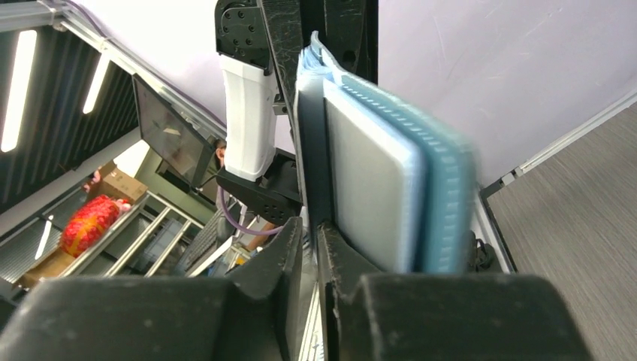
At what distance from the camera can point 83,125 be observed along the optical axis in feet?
11.80

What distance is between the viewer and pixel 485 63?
605mm

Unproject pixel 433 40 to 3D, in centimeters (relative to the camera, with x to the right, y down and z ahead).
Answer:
(22.0, -26.7, 59.8)

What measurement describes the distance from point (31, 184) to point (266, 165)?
168.19 inches

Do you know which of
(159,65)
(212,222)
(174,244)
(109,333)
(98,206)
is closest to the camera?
(109,333)

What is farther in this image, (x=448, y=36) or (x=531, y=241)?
(x=448, y=36)

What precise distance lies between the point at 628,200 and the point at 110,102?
4408mm

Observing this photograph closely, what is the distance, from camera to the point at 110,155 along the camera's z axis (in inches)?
161.51

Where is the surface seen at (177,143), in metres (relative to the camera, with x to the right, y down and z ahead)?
(-0.302, -0.091, 0.714)

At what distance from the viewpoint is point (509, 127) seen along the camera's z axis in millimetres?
666

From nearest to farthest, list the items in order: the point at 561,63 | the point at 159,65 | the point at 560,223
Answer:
the point at 560,223, the point at 561,63, the point at 159,65

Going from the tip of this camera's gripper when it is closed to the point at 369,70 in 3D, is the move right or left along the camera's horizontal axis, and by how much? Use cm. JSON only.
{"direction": "right", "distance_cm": 3.8}

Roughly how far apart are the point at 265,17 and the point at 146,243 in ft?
14.04

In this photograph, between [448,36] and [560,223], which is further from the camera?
[448,36]

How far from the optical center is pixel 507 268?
0.52 meters

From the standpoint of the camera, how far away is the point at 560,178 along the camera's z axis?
539 mm

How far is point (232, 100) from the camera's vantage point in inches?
14.39

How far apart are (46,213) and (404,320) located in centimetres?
469.3

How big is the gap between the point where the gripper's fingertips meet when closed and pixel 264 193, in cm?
30.2

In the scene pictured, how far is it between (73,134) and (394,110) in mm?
4395

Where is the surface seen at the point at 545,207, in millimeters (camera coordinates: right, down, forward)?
(379, 38, 527)

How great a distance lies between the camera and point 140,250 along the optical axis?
3.81 m

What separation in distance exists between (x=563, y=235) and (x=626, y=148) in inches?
6.28

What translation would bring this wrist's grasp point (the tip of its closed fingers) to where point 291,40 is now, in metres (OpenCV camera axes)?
(-0.010, -0.100, 0.035)

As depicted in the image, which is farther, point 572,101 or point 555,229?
point 572,101

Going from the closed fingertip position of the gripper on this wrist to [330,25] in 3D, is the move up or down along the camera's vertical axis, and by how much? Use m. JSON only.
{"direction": "up", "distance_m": 0.107}

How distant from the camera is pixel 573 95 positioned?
24.02 inches
